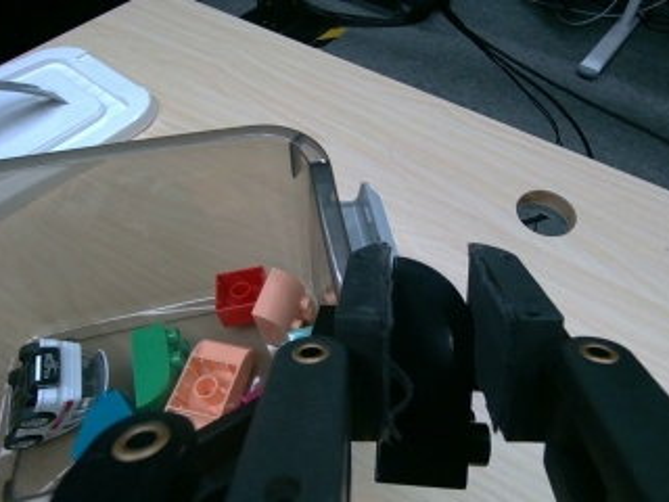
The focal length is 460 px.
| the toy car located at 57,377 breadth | 4 centimeters |
